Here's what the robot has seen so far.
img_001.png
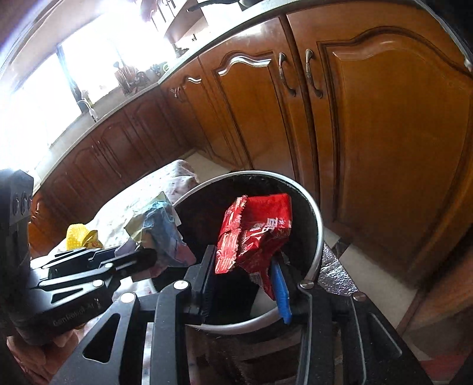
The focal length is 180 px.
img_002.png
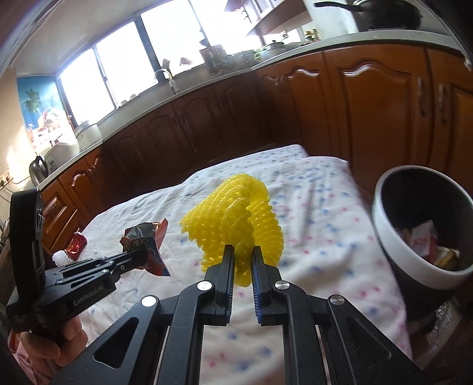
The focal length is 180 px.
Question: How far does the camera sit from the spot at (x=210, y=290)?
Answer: 73 millimetres

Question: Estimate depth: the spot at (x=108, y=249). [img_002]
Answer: 353 millimetres

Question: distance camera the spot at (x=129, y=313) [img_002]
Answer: 53 millimetres

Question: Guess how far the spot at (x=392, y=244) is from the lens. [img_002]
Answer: 138 millimetres

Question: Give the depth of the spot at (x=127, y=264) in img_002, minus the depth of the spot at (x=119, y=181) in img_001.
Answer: -1216 millimetres

